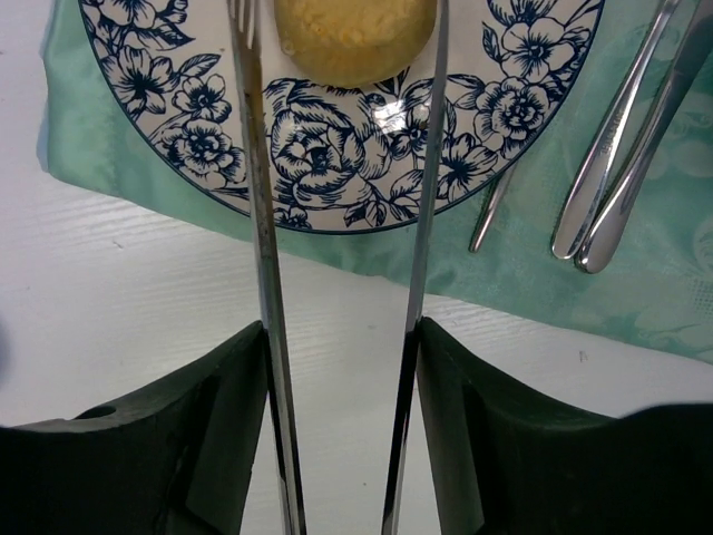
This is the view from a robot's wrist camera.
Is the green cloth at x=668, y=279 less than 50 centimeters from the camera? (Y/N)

Y

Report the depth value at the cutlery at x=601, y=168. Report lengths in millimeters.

208 millimeters

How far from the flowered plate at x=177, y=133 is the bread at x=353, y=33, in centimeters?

9.1 centimeters

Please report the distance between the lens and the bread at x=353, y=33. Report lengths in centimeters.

16.0 centimeters

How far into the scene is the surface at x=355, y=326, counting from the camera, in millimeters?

234 millimeters

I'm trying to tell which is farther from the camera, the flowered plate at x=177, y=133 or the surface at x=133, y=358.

the surface at x=133, y=358

